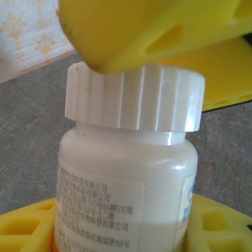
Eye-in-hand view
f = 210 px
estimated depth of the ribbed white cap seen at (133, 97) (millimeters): 54
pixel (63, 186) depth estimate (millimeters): 62
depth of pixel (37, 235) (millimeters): 59
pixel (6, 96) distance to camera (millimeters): 419
